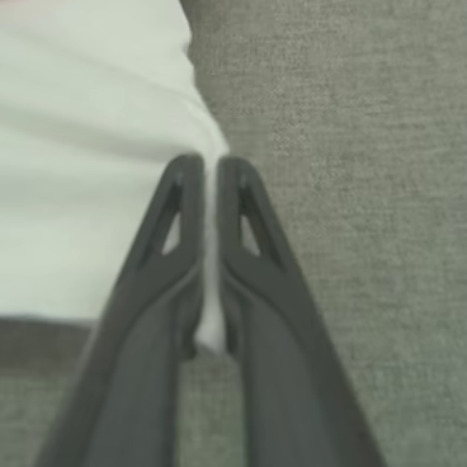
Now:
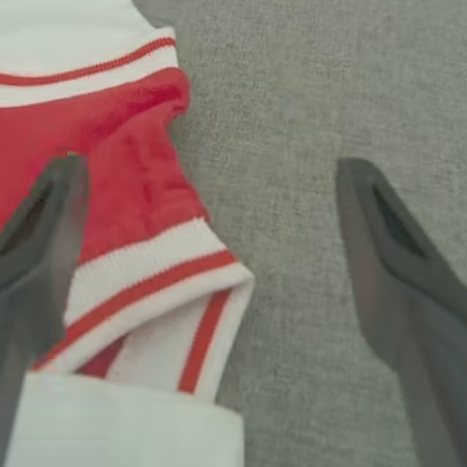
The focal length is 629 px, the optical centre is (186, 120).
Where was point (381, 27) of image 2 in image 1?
out of view
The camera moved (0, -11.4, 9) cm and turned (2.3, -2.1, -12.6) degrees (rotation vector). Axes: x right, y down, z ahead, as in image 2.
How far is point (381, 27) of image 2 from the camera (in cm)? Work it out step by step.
Match in image 1: out of view, so can't triangulate
Depth ≈ 23.0 cm
